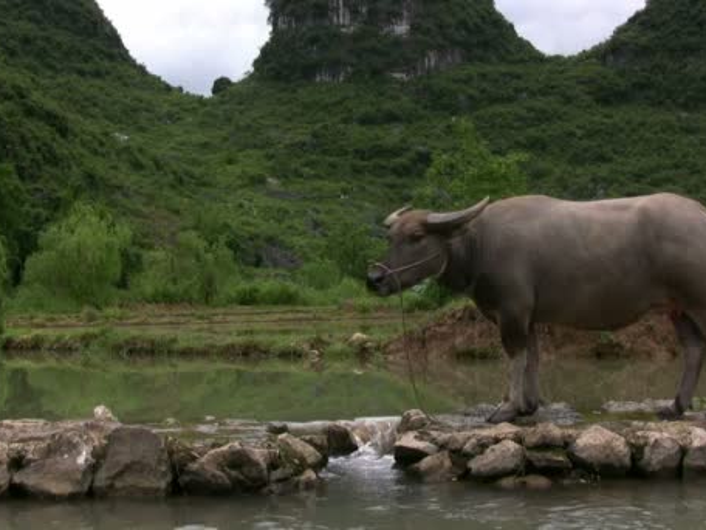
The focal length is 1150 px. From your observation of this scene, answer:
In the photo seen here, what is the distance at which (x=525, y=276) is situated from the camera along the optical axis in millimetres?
10741

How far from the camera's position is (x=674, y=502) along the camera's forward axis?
28.6ft

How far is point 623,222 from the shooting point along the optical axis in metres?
10.8

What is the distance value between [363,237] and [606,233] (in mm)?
54759

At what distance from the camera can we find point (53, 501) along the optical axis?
9327mm

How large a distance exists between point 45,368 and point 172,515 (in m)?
17.6

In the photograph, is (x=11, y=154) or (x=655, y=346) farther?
(x=11, y=154)

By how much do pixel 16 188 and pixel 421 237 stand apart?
53.5 metres

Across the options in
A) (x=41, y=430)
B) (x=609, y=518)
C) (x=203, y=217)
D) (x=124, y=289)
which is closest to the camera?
(x=609, y=518)

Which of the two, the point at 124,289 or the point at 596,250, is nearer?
the point at 596,250

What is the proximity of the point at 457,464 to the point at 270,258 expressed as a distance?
228ft

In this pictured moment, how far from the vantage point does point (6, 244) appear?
56.1m

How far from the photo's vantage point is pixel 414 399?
16.4 meters

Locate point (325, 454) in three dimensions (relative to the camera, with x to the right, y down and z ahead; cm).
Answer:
(-25, 173, 1055)

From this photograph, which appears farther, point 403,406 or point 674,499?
point 403,406

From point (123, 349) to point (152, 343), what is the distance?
793 mm

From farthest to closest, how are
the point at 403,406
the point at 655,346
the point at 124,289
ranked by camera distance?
1. the point at 124,289
2. the point at 655,346
3. the point at 403,406

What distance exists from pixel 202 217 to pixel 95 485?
6123 cm

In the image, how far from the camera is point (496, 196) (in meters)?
34.6

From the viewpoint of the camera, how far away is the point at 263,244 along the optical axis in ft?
261

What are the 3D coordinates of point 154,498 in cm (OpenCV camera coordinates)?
(-161, 189, 940)

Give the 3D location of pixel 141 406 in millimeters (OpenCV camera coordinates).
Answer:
(-2919, 1958, 16012)

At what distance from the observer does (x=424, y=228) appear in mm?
10824
